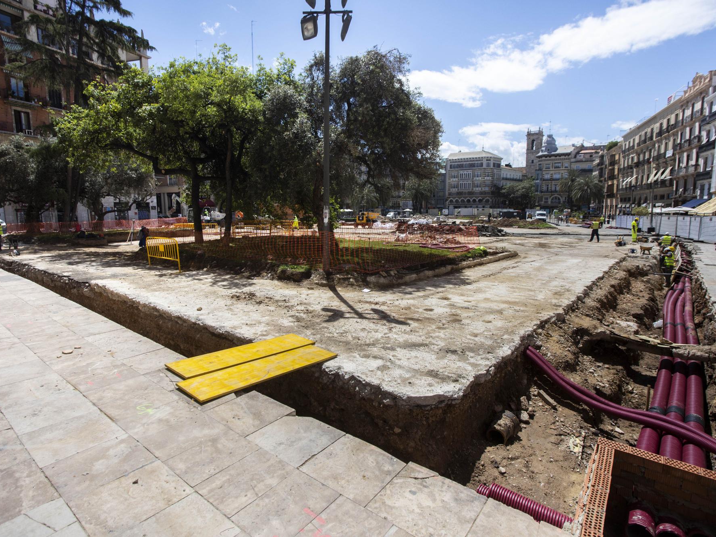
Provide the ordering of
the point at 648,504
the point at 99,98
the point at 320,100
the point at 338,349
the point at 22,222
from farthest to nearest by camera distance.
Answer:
1. the point at 22,222
2. the point at 99,98
3. the point at 320,100
4. the point at 338,349
5. the point at 648,504

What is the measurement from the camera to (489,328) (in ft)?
21.2

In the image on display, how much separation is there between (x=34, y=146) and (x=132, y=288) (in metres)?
21.3

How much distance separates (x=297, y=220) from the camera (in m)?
17.1

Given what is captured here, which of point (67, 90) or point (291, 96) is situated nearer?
point (291, 96)

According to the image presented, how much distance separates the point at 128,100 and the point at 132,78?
48.0 inches

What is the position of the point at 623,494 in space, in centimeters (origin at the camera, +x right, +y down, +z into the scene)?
(250, 213, 371)

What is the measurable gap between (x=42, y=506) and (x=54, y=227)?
2700 centimetres

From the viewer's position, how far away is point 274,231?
48.6 feet

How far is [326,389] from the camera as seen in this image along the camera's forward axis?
4713mm

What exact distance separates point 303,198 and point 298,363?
9.98 m

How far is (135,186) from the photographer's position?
27.2m

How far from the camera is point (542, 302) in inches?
335

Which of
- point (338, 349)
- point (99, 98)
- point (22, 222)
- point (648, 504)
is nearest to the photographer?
point (648, 504)

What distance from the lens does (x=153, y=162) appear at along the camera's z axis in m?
15.7

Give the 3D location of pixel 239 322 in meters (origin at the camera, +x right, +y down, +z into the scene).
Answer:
(-2.01, 0.91, 6.57)

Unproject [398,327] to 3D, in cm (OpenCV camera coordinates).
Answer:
(68, 99, 654)

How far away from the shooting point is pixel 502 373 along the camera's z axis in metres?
5.22

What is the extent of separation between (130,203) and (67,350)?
3057 cm

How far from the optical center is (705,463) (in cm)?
397

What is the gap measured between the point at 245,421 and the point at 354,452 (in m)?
1.07

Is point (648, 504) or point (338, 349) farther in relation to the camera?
point (338, 349)

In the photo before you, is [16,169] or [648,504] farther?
[16,169]
